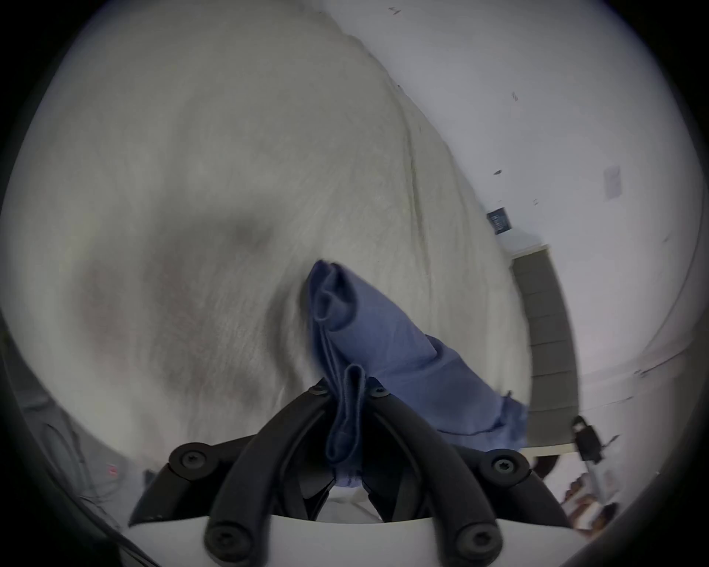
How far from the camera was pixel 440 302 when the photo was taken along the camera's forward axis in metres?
0.223

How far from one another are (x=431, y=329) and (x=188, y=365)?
195 millimetres

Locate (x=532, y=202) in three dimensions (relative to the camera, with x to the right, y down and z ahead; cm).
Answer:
(101.6, -47.5, 86.2)

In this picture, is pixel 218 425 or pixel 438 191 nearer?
pixel 218 425

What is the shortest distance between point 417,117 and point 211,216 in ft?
2.031

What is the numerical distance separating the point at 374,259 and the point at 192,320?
12.3 centimetres

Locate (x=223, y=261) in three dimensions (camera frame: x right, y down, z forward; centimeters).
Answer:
(-5.9, -1.0, 8.2)

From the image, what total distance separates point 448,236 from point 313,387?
0.288m

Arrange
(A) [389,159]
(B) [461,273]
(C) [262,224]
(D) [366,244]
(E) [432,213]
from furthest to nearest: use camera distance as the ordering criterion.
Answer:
(B) [461,273], (E) [432,213], (A) [389,159], (D) [366,244], (C) [262,224]

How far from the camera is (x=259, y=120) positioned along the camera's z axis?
0.342 feet

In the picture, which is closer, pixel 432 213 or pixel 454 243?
pixel 432 213

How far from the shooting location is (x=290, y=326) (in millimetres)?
100

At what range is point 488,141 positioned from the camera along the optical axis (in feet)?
2.399

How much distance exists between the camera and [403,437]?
56 mm

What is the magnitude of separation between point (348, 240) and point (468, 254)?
1.021ft

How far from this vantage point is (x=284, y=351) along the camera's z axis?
95 millimetres

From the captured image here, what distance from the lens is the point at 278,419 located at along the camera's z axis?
6.3cm

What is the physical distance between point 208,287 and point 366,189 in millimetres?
144

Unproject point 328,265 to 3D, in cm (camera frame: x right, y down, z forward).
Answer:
(-1.5, -1.1, 12.0)

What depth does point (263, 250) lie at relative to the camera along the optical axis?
0.097 m

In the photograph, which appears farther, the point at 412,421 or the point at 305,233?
the point at 305,233

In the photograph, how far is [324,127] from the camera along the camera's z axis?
0.148m

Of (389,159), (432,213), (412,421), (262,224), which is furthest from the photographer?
(432,213)
